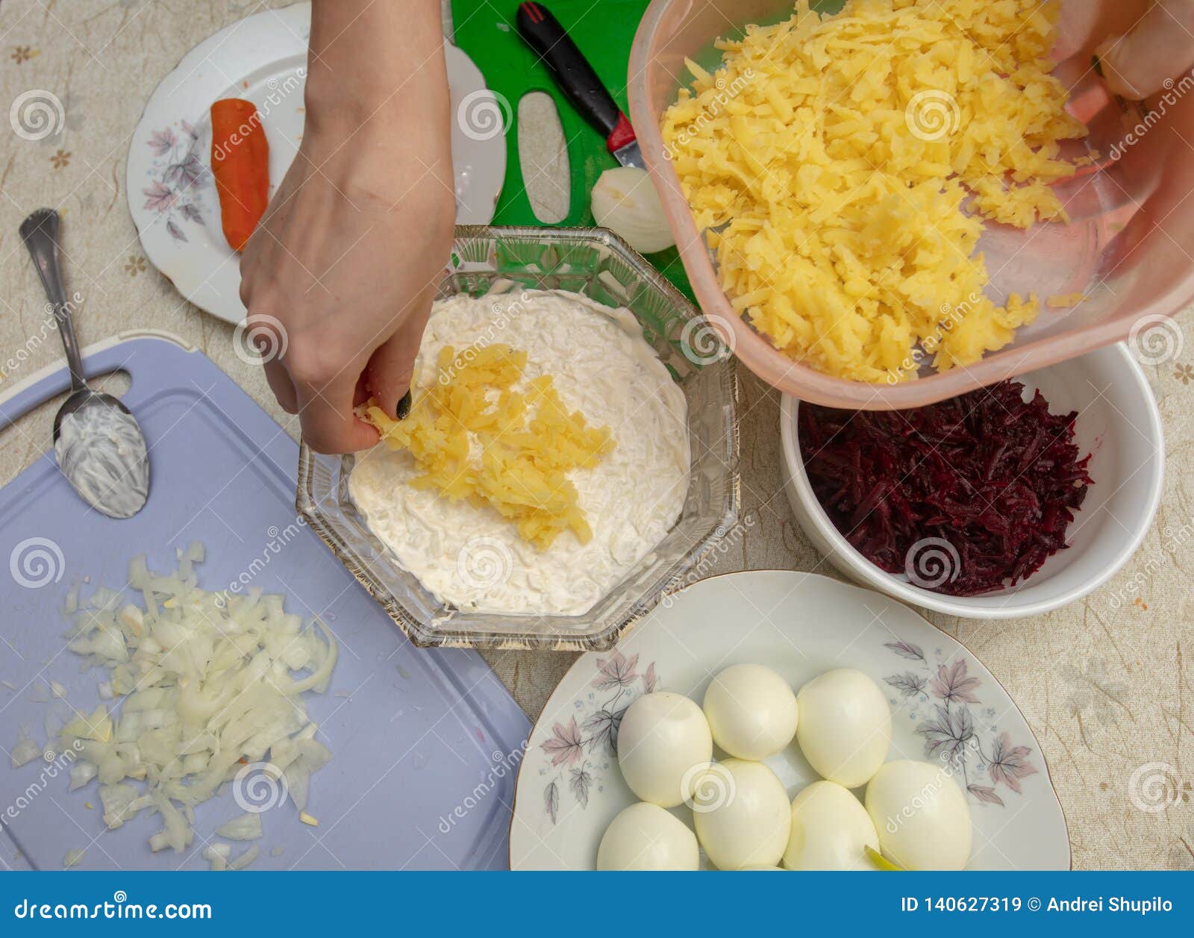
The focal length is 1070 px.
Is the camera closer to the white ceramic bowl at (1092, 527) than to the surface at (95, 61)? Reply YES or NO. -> YES.
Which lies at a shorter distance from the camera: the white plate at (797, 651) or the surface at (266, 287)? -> The surface at (266, 287).
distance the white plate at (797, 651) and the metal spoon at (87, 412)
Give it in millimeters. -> 360 mm
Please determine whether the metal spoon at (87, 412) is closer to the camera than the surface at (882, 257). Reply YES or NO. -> NO.
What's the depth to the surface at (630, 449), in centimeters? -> It's roughly 48.6 cm from the lens.
